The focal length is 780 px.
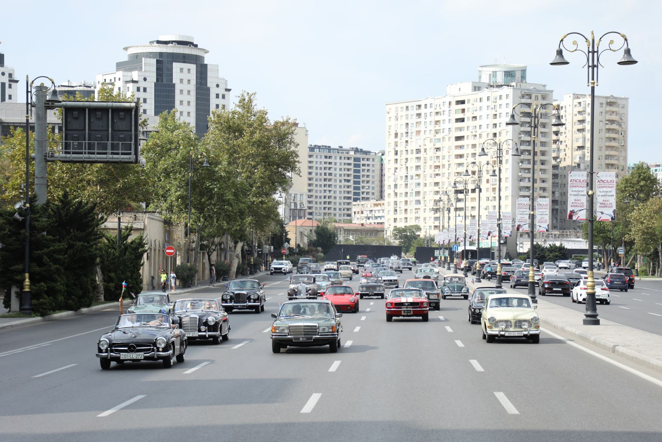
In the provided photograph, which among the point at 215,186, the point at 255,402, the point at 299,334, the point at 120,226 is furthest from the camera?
the point at 215,186

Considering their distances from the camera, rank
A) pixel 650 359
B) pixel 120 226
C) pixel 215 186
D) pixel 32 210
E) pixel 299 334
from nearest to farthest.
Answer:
pixel 650 359
pixel 299 334
pixel 32 210
pixel 120 226
pixel 215 186

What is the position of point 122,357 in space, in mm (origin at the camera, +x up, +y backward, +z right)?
(-3088, -17625, -4713)

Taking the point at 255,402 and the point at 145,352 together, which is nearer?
the point at 255,402

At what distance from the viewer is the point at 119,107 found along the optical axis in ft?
117

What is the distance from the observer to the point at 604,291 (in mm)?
46562

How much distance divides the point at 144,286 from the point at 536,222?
30736 millimetres

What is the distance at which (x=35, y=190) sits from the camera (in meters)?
37.9

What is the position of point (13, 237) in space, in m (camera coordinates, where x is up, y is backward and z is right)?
(-0.75, -35.12, -14.30)

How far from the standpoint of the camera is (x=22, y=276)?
116 feet

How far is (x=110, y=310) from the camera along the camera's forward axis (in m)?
43.0

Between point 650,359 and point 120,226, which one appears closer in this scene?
point 650,359

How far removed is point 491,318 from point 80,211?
76.9 feet

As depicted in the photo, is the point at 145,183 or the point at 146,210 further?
the point at 146,210

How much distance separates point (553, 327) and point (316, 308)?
11790mm

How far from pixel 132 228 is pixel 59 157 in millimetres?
18301

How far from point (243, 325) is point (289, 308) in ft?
31.6

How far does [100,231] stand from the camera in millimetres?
43094

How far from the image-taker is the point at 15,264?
3553 centimetres

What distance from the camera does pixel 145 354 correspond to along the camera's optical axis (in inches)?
696

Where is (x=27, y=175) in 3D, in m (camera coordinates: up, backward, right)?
(2.05, -35.41, -13.79)

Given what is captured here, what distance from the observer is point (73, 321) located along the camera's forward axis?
34719 millimetres

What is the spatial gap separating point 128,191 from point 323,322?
3264cm
